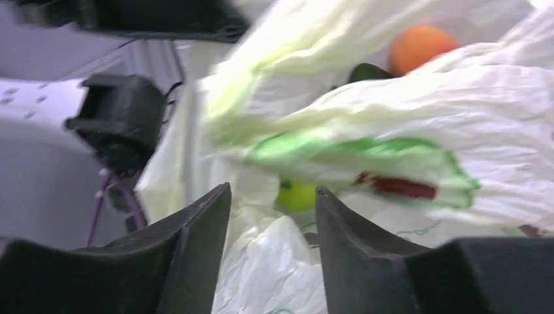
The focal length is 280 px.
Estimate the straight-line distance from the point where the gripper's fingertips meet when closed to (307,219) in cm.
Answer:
17.7

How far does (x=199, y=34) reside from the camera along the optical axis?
15.8 centimetres

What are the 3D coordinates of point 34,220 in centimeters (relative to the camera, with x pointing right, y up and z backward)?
(-36.0, -9.5, -40.8)

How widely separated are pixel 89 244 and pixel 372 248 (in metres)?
0.419

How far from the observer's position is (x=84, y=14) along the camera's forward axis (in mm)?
132

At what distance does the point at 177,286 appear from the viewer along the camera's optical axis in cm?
7.6

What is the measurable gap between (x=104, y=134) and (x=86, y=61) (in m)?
0.383

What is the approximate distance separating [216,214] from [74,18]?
115 mm

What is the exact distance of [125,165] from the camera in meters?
0.303

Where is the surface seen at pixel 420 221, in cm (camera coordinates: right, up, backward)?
(14.3, -6.8, -29.1)

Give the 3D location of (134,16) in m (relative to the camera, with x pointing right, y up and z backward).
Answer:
(-0.076, 0.072, -0.145)

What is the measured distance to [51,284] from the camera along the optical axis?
0.129 ft

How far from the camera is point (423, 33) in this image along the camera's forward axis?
29.7cm

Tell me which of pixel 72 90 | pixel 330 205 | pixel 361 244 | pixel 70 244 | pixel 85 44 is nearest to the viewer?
pixel 361 244

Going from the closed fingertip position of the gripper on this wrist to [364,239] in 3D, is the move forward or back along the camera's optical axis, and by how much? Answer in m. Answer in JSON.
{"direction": "back", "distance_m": 0.071}

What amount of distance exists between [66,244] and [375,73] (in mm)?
455

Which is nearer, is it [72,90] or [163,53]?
[72,90]

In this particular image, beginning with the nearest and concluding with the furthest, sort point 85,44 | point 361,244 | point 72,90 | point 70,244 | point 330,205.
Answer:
point 361,244 < point 330,205 < point 72,90 < point 70,244 < point 85,44

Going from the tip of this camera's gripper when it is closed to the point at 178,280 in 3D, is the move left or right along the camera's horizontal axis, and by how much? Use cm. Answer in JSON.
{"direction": "left", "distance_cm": 2.2}

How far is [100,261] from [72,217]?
44.8cm

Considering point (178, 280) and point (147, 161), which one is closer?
point (178, 280)

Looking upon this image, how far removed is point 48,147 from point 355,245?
0.568 metres

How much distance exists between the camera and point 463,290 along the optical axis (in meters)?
0.032

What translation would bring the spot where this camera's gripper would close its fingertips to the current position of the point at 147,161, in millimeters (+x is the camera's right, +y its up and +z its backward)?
(-138, 12, -151)

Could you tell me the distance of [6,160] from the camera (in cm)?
47.6

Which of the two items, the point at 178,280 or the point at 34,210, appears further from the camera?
the point at 34,210

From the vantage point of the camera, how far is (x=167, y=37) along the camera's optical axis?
0.155 meters
